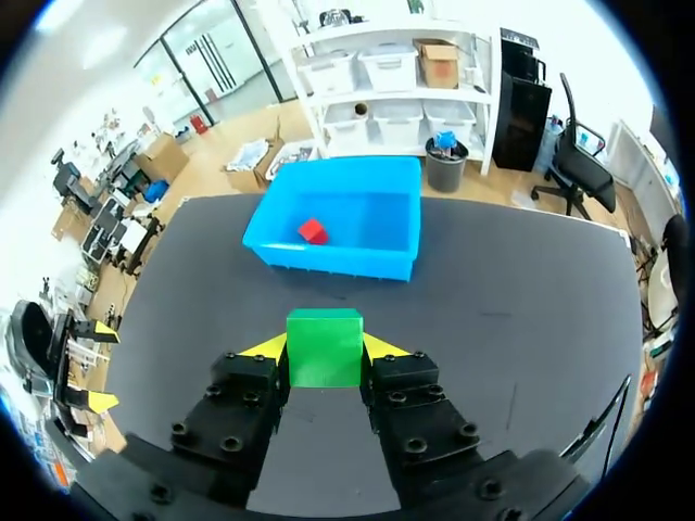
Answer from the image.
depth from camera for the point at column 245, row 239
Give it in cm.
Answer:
Roughly 29.9 centimeters.
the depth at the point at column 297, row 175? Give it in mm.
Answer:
That's 377 millimeters.
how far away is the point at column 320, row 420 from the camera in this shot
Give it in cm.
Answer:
Roughly 21.4 centimeters from the viewpoint.
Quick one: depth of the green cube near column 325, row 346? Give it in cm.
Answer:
The green cube near column 325, row 346 sits about 9.4 centimeters away.
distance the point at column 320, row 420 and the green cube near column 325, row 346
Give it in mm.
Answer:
About 195 millimeters.
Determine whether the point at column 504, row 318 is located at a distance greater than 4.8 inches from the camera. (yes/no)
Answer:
yes
